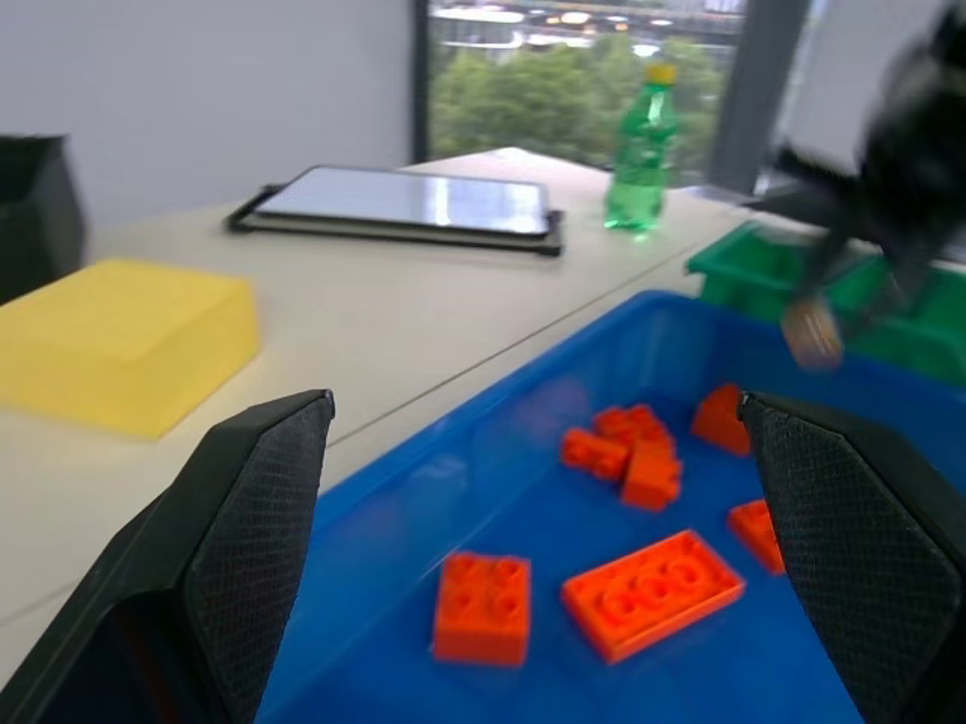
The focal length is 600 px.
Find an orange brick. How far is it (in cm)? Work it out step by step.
Location: (480, 626)
Opposite edges: (478, 662), (488, 557)
Size in pixels = sqrt((488 - 478)^2 + (662 - 557)^2) = 105 px
Physical size ≈ 3.5 cm
Depth = focal length * physical size / size in pixels = 600 * 3.5 / 105 = 20.0 cm
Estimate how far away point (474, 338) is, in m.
0.405
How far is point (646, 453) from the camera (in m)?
0.280
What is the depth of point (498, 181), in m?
0.725
